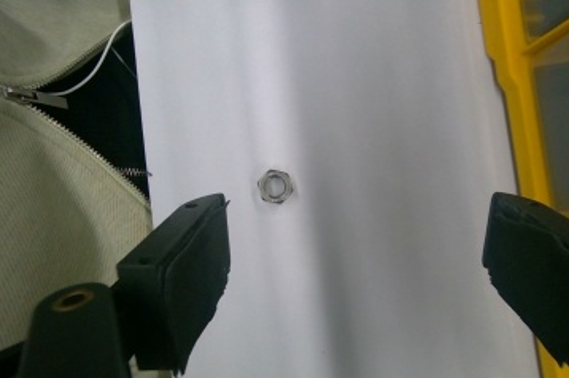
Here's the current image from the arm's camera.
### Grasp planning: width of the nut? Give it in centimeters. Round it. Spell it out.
two centimetres

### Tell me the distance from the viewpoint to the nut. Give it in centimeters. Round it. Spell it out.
twenty-three centimetres

